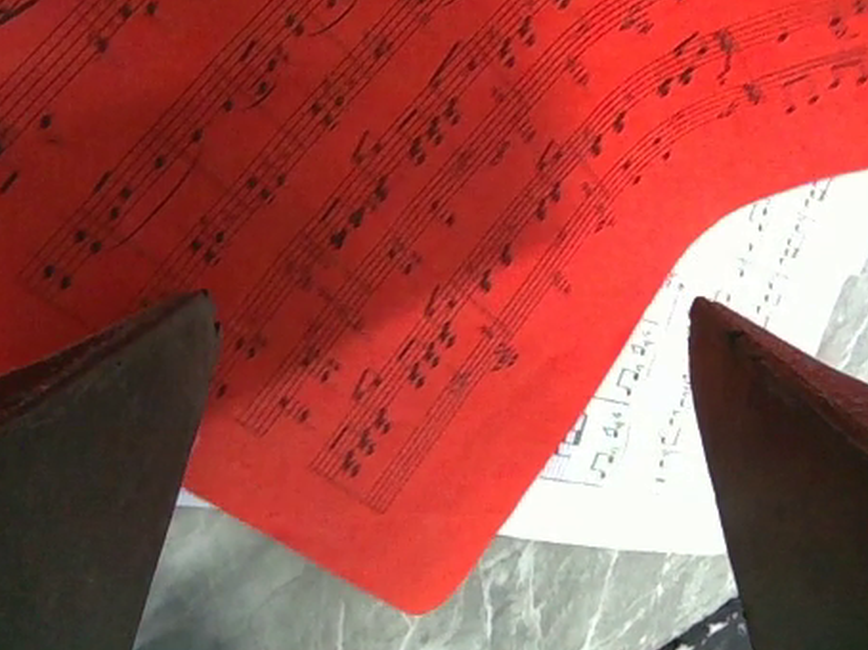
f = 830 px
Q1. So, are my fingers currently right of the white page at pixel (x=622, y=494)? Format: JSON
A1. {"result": false}

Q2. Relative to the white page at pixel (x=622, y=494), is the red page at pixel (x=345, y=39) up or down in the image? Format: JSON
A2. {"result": "up"}

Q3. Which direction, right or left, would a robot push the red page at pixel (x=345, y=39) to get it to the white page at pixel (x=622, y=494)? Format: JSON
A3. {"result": "right"}

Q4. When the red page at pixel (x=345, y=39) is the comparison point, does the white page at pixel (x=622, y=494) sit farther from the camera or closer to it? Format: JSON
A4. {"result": "farther"}

